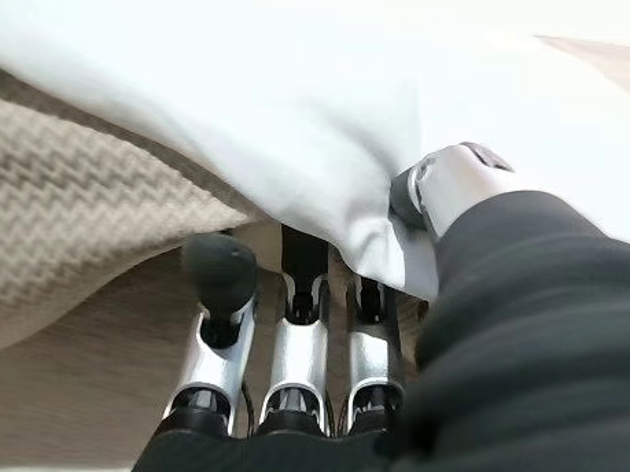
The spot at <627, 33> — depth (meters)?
2.448 meters
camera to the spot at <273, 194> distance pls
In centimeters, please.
11.1 centimeters
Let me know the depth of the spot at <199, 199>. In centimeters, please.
11.5 centimeters
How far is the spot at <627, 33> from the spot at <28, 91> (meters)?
3.270 meters
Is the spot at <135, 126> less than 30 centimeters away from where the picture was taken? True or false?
true
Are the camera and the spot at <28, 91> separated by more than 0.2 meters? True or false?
false
